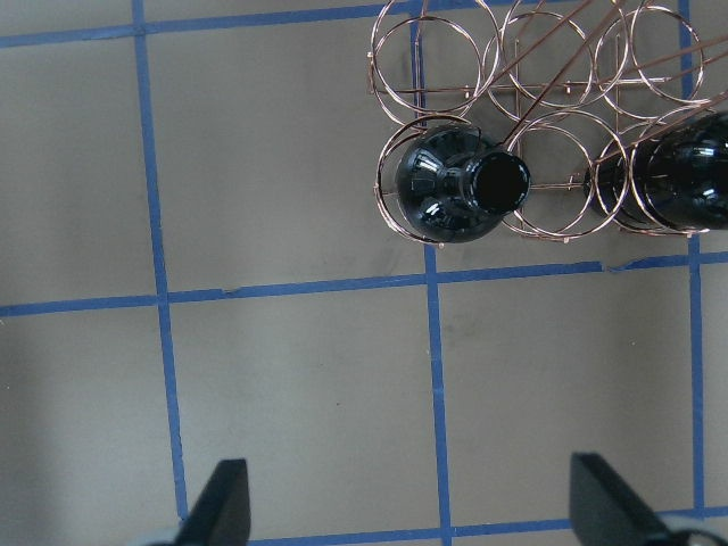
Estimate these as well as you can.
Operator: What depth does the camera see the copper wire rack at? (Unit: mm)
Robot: Roughly 458 millimeters
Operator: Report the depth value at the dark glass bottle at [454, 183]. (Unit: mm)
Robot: Roughly 264 millimeters
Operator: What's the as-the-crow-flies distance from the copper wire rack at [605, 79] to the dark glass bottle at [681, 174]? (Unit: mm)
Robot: Roughly 175 millimeters
